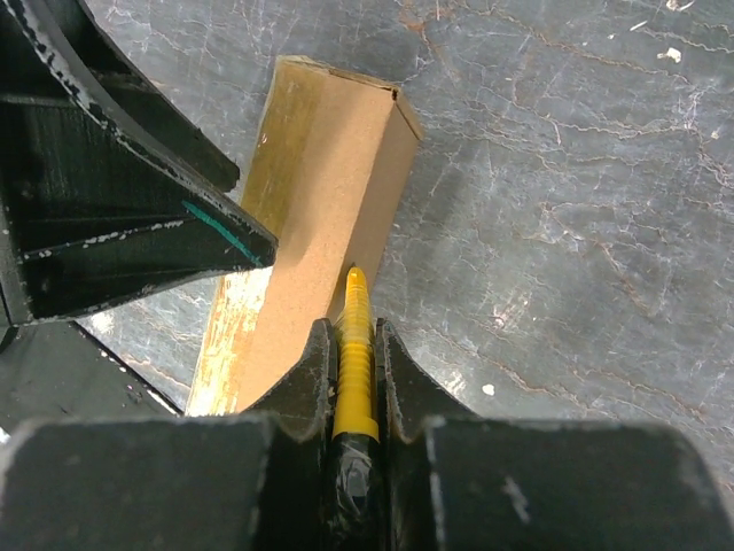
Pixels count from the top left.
Need depth of the spot at x=627, y=270 from the camera. Report lengths in cm. Return JSON.
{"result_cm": 24.3}
Need depth of the spot at x=43, y=23 from the camera. Report lengths in cm. Return JSON.
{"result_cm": 9.6}
Need depth of the spot at x=207, y=234 from the camera. Report lengths in cm. Return JSON.
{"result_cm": 15.0}
Need depth of the spot at x=134, y=139 from the camera. Report lengths in cm. Return JSON.
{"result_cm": 11.7}
